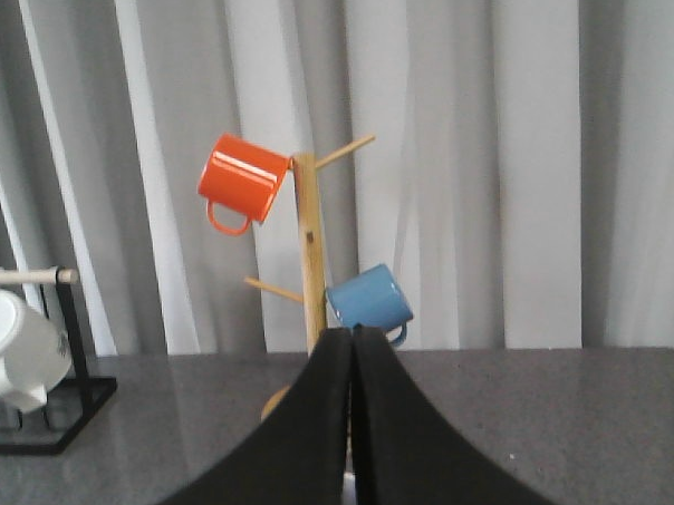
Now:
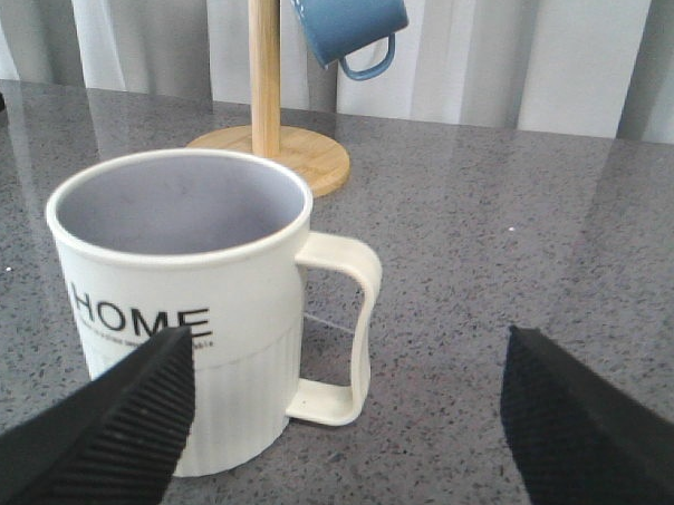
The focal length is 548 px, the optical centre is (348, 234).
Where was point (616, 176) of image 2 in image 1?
[584, 389]
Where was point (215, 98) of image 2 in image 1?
[270, 350]
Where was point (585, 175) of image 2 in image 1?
[560, 391]
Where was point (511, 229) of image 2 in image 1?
[511, 456]
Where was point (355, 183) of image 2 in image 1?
hidden
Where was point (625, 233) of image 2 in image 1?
[594, 448]
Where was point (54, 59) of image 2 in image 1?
[142, 332]
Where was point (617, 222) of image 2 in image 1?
[587, 437]
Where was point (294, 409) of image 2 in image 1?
out of view
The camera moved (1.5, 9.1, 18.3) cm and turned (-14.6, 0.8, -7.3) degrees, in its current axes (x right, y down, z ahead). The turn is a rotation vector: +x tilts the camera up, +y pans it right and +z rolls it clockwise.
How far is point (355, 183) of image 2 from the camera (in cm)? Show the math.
Match in image 1: hidden, so can't triangulate
Estimated depth ≈ 42.8 cm
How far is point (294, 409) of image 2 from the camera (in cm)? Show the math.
Match in image 1: out of view, so can't triangulate
Estimated depth ≈ 21.4 cm
